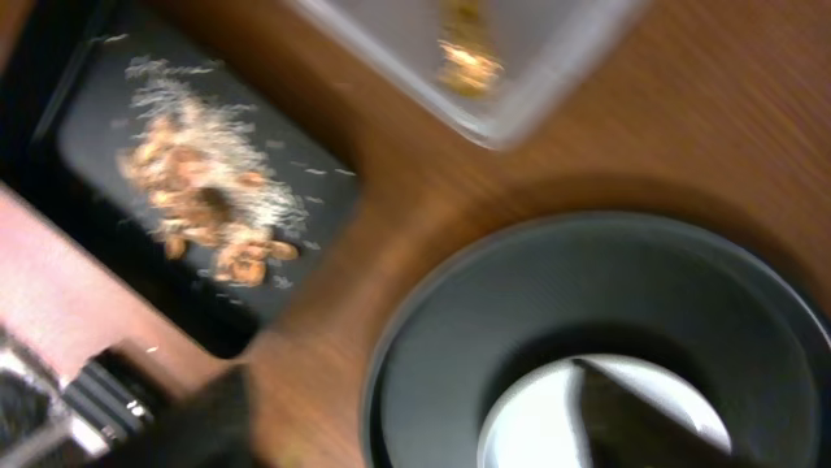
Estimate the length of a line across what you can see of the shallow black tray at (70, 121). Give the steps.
Actual span ≈ 18.5 cm
Edge pixels: (84, 247), (229, 72)
Span in the image = sqrt((229 - 84)^2 + (247 - 72)^2) = 227 px
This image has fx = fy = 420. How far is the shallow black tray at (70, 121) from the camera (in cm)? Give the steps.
Distance = focal length * actual span / span in the image = 420 * 18.5 / 227 = 34.2 cm
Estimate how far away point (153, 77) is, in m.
0.330
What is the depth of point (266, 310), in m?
0.358
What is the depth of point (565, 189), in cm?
31.0
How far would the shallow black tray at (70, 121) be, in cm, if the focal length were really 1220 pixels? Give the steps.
Distance = focal length * actual span / span in the image = 1220 * 18.5 / 227 = 99.4 cm
